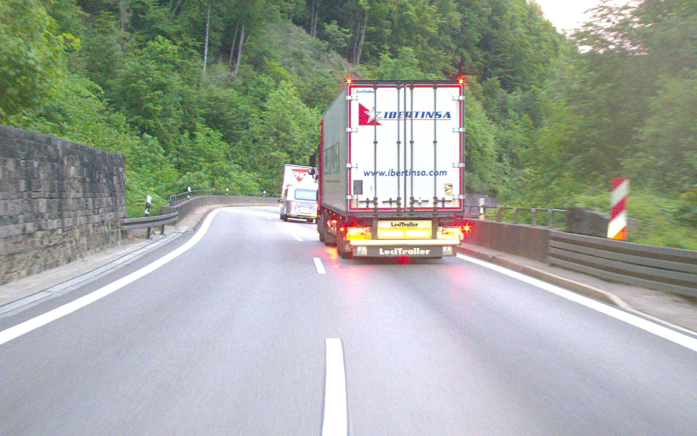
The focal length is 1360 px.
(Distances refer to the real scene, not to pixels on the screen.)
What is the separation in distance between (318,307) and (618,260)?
19.0 ft

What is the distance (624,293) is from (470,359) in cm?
760

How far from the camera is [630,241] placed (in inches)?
874

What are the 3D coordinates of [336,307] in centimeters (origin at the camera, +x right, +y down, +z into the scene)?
(-16, 123, 1901)

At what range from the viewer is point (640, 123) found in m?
42.3

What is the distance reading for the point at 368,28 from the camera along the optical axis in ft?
92.0

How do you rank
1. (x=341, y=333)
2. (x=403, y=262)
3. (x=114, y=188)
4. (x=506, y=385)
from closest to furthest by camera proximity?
(x=506, y=385) → (x=341, y=333) → (x=403, y=262) → (x=114, y=188)

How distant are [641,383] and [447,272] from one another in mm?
15817

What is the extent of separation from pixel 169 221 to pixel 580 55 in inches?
546

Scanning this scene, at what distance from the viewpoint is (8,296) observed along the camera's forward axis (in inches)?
789

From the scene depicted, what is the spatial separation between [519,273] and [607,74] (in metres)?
18.2

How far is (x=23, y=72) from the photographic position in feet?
101

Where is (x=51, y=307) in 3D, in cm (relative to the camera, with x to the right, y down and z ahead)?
(-406, 121, 1868)

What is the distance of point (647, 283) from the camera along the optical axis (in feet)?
68.0

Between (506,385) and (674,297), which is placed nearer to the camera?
(506,385)

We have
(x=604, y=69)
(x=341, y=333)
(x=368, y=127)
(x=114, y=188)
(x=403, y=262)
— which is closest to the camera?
(x=341, y=333)

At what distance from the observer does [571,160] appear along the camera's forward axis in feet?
183

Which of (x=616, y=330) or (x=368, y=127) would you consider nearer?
(x=616, y=330)

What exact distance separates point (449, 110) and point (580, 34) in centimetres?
1562

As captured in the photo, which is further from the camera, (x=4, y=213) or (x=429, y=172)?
(x=429, y=172)

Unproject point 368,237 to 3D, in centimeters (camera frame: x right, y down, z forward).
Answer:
(42, 40, 2844)

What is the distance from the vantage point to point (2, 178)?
2111cm

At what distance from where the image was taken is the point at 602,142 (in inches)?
1853
